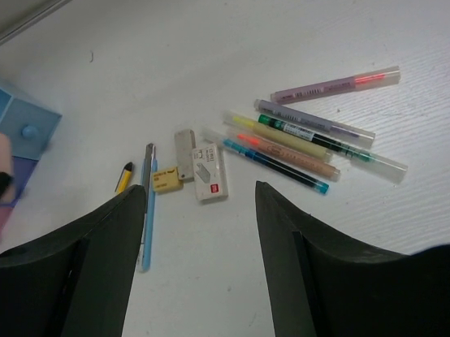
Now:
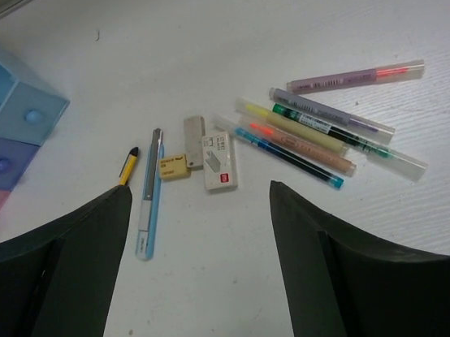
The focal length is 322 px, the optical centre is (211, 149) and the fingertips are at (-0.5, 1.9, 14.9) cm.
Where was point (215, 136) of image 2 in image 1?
[204, 148]
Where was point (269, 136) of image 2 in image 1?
[255, 145]
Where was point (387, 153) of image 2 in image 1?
[369, 158]
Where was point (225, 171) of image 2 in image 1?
[215, 182]
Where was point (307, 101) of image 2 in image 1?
[290, 110]
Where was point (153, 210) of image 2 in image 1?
[148, 223]
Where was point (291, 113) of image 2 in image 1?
[275, 122]
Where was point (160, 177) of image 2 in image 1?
[154, 190]
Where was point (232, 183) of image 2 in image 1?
[222, 193]
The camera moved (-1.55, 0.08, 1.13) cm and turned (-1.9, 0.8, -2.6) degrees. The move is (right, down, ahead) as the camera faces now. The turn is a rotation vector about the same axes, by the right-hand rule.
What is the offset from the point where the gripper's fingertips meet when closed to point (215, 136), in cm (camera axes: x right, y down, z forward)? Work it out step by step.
Same point in image 1: (204, 148)
Lens distortion: small
With the camera's turn undone = (204, 148) rotated by (1.9, -0.8, 2.6) degrees = (200, 137)
Disparity in x = 200 - 215 = -15 px
Pixels from centre = 200 - 211 = -11 px
Depth = (focal length · move right - pixels from centre · move ahead) / disparity = (322 · (-1.55) - (-11) · 1.13) / (-15) = (-499.1 - (-12.43)) / (-15) = -486.67 / (-15) = 32.4 cm
Right of the camera = (x - centre x) · depth / focal length = (215 - 211) · 32.4 / 322 = 0.4 cm
Down from the camera = (y - centre y) · depth / focal length = (136 - 149) · 32.4 / 322 = -1.3 cm
From the fingertips = (right, down, depth) - fingertips = (0.4, -1.3, 32.4) - (-0.5, 1.9, 14.9) = (0.9, -3.2, 17.5) cm
Would the fingertips close on that exact spot? no
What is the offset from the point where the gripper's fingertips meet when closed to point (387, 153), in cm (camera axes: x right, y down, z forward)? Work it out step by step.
Same point in image 1: (369, 158)
Lens distortion: small
With the camera's turn undone = (369, 158) rotated by (1.9, -0.8, 2.6) degrees = (363, 154)
Disparity in x = 363 - 387 = -24 px
Pixels from centre = 363 - 211 = 152 px
Depth = (focal length · move right - pixels from centre · move ahead) / disparity = (322 · (-1.55) - 152 · 1.13) / (-24) = (-499.1 - 171.76) / (-24) = -670.86 / (-24) = 28.0 cm
Right of the camera ≈ 15.5 cm
Down from the camera ≈ 0.4 cm
From the fingertips = (right, down, depth) - fingertips = (15.5, 0.4, 28.0) - (-0.5, 1.9, 14.9) = (16.0, -1.5, 13.1) cm
Would the fingertips close on that exact spot? no
